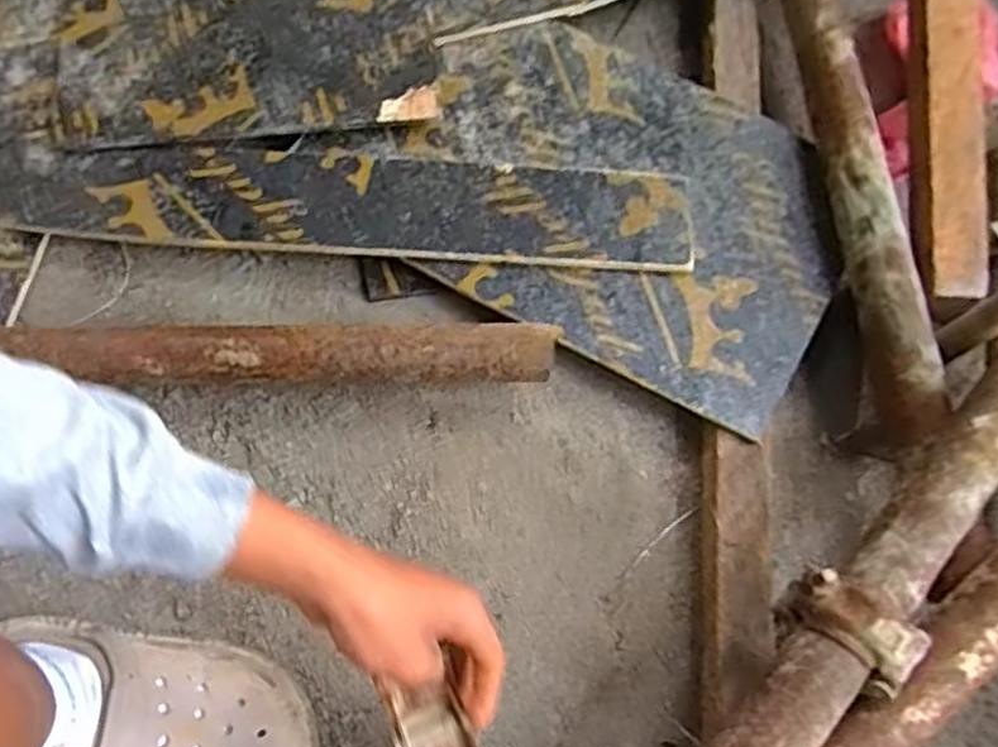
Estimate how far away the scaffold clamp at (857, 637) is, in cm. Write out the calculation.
Endpoints: (788, 589), (912, 674)
Physical size ≈ 9.7 cm
Size in the image = √((912 − 788)² + (674 − 589)²) = 150 px
Focal length ≈ 790 px
Distance from the camera = focal length × physical size ÷ size in the image = 790 × 9.7 ÷ 150 = 51.1 cm
